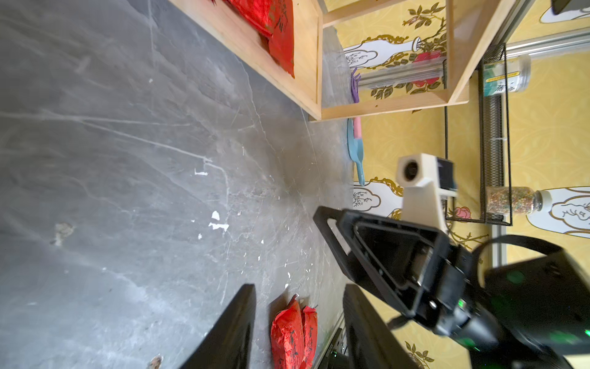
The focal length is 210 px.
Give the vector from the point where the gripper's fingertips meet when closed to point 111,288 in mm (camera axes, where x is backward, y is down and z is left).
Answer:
(-27, 11, 110)

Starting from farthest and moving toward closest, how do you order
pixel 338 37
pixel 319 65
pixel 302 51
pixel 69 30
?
pixel 338 37 > pixel 319 65 > pixel 302 51 > pixel 69 30

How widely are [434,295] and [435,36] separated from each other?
2.342 feet

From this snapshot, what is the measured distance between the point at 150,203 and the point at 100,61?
0.271ft

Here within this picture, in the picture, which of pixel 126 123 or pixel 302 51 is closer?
pixel 126 123

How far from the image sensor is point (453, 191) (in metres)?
0.209

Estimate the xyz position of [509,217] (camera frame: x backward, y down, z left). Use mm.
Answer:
(-509, 90, -527)

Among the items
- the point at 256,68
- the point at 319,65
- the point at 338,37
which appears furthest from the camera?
the point at 338,37

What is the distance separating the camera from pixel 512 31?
526 mm

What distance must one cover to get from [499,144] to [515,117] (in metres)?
0.123

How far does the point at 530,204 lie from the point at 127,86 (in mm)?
753

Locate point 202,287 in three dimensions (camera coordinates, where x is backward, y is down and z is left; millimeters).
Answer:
(-178, 88, 81)

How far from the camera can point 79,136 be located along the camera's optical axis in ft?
0.358

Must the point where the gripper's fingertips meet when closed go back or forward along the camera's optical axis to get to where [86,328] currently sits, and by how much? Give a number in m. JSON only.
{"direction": "forward", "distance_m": 0.017}

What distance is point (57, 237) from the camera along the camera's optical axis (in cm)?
10.3

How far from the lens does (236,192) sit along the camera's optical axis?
0.215 meters

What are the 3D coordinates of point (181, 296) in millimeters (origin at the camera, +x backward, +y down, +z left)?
(-162, 87, 90)

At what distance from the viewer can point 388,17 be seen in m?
0.539

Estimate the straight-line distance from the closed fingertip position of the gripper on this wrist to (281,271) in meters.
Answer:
0.214

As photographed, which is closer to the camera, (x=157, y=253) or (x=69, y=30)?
(x=69, y=30)

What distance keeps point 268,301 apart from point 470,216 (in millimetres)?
681

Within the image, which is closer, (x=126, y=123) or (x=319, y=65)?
(x=126, y=123)

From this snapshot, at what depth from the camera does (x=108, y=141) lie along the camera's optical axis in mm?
120

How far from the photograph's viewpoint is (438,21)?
1.794ft

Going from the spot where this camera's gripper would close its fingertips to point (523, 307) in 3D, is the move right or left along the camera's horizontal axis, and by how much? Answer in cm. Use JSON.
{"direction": "right", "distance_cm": 18.1}

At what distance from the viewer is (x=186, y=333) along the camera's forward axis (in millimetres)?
165

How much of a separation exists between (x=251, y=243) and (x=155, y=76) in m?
0.171
